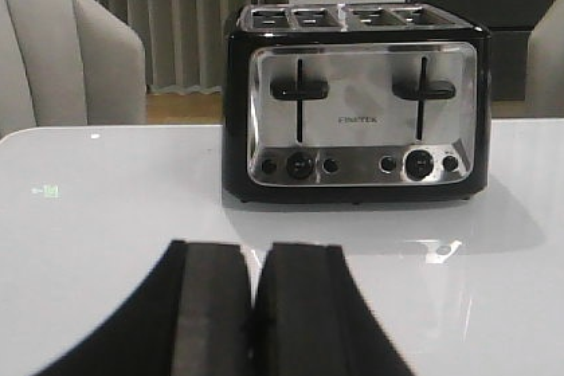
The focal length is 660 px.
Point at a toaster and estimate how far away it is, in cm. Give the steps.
Position in the image: (357, 102)
Endpoints: (223, 102), (489, 102)
Span in the image = 489 - 223 = 266 px
Actual span ≈ 25.5 cm
Depth = focal length × actual span / span in the image = 660 × 25.5 / 266 = 63.3 cm
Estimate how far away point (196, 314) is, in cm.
9.2
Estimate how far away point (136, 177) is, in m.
0.748
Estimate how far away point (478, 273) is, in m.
0.533
